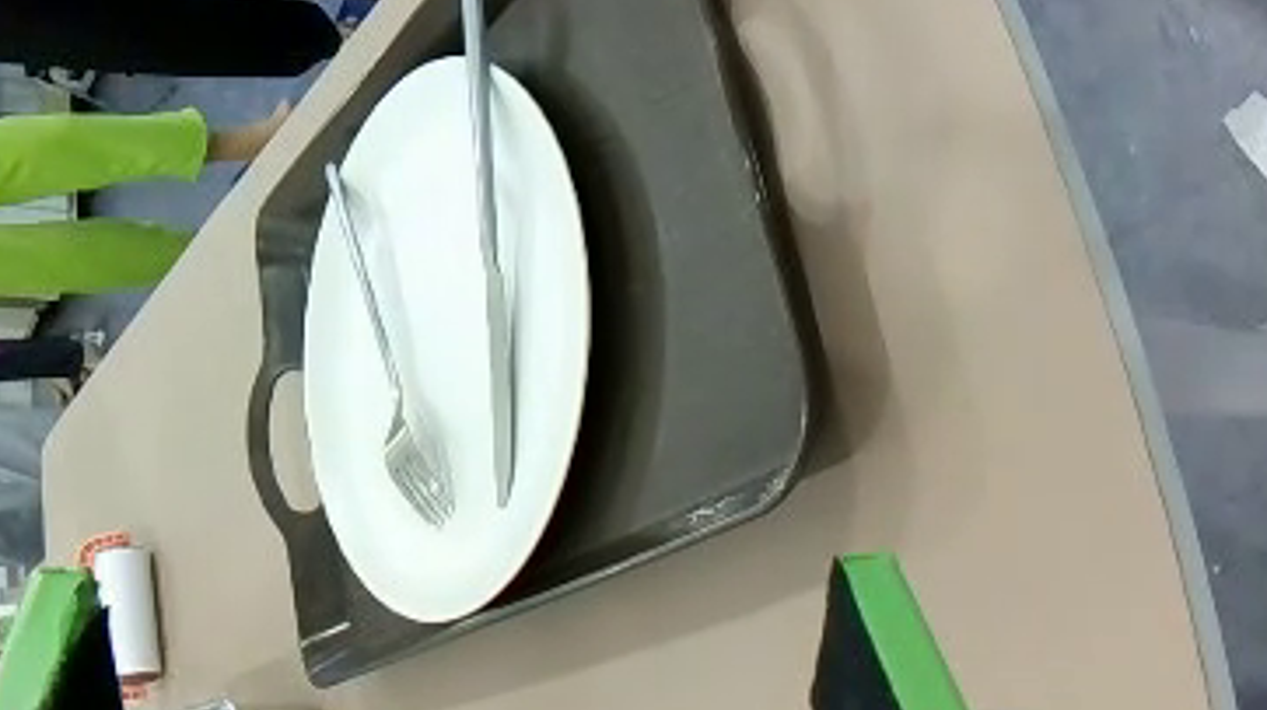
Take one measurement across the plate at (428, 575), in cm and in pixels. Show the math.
True size ≈ 25.8 cm
Edge pixels: (448, 61), (448, 620)
Apparent size = 620 - 61 = 559 px
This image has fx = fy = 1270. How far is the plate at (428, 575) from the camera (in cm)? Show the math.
Depth = focal length × true size / apparent size = 1270 × 25.8 / 559 = 58.6 cm
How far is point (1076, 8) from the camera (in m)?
1.301
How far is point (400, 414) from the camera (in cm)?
60.6
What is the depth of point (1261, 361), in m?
0.708
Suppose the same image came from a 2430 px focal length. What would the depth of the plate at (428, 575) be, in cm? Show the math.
Depth = focal length × true size / apparent size = 2430 × 25.8 / 559 = 112.2 cm
